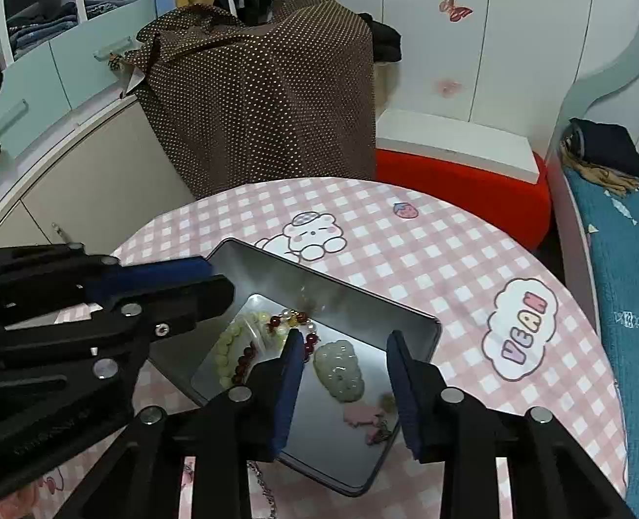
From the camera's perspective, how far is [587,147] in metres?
0.644

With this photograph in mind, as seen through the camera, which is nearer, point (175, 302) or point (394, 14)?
point (175, 302)

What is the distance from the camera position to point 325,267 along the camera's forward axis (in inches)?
9.96

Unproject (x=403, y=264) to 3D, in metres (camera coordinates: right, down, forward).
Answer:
(0.070, 0.004, 0.244)

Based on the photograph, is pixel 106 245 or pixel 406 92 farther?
pixel 406 92

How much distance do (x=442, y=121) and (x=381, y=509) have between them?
1258 mm

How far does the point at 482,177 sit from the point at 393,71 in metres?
0.576

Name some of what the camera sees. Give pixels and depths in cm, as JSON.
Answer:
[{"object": "metal tin", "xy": [396, 316], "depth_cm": 15.3}, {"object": "pink charm", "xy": [362, 415], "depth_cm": 16.8}, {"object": "pink checked table", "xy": [442, 247], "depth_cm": 25.0}, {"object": "pale jade pendant", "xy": [340, 369], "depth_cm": 18.6}]

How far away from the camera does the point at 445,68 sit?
93.1 cm

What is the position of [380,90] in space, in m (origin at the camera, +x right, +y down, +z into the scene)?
(0.239, -0.697, 1.087)

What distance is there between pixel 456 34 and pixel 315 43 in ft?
2.199

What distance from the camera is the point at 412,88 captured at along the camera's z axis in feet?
3.470

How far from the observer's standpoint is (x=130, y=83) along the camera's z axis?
620 mm

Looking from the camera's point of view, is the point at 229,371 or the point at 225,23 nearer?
the point at 229,371

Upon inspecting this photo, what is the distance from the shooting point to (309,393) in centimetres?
18.5

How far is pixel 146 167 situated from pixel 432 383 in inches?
36.71

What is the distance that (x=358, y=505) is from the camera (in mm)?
134

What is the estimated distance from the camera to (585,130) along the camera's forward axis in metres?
0.658
